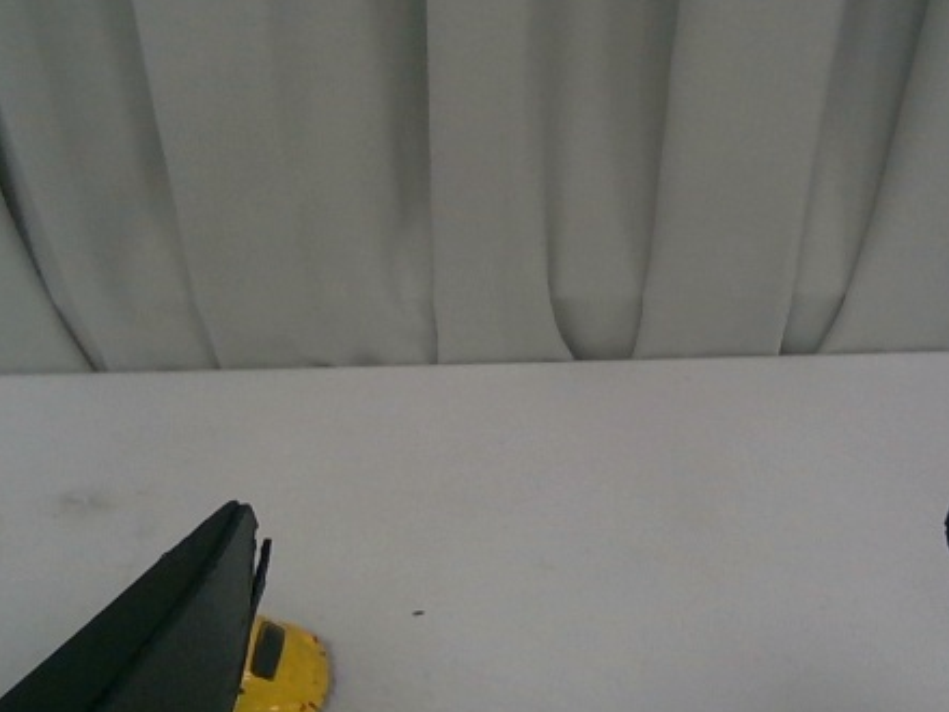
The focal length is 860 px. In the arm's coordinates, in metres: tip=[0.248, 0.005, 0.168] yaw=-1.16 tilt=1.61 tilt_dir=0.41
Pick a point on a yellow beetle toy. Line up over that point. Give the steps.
Yellow beetle toy: at (283, 678)
Going straight down, the gripper lands: below the picture
Error right in the picture: about -0.096 m
Error up in the picture: about 0.145 m
Picture right, in the arm's axes = (cos(yaw), sin(yaw)) = (cos(-1.16), sin(-1.16)) = (0.399, -0.917)
Picture up, in the arm's axes = (-sin(yaw), cos(yaw)) = (0.917, 0.399)
Move = error right * picture right + error up * picture up = -0.096 * (0.399, -0.917) + 0.145 * (0.917, 0.399) = (0.095, 0.146) m
Goal = tip + move = (0.248, 0.005) + (0.095, 0.146) = (0.343, 0.151) m
Length of the move = sqrt(0.095^2 + 0.146^2) = 0.174 m
Lined up already (within 0.02 m)? 0.174 >= 0.02, so no
